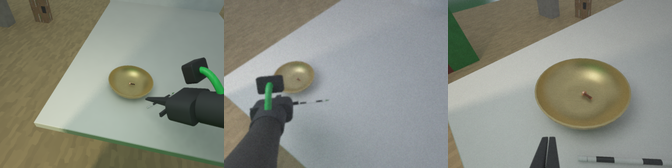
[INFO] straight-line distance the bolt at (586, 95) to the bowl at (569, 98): 0.036 m
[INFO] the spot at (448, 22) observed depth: 1.394 m
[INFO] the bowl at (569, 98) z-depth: 0.284 m
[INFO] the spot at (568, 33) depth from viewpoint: 0.505 m
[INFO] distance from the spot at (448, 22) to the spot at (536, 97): 1.711 m
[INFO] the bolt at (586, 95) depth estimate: 0.277 m
